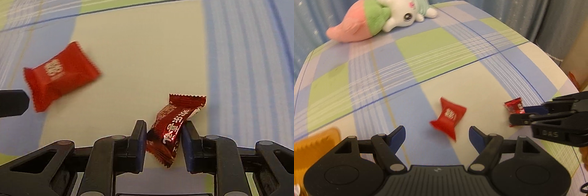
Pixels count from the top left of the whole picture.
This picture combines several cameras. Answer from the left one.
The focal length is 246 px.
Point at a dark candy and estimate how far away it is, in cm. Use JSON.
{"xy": [173, 130], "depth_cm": 13.9}
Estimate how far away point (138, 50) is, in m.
0.230
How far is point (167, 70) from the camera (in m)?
0.211
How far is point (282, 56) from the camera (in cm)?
19.4
